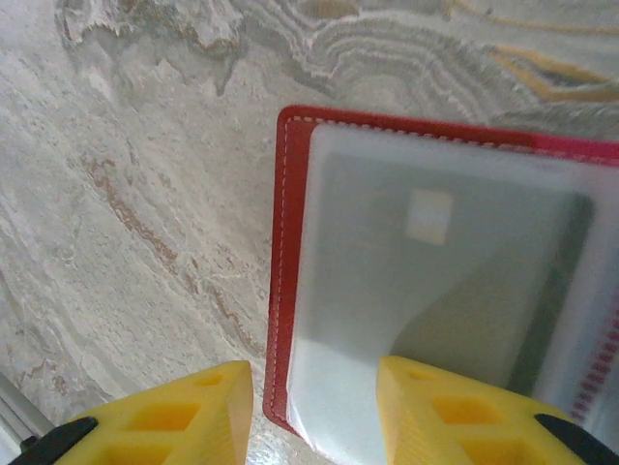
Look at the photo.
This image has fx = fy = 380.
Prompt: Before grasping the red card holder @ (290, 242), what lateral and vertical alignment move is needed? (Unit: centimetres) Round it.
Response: 1 centimeter to the left, then 2 centimeters up.

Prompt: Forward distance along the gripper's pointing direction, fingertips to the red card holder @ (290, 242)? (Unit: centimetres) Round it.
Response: About 3 centimeters.

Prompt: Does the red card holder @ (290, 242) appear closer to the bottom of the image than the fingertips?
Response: No.

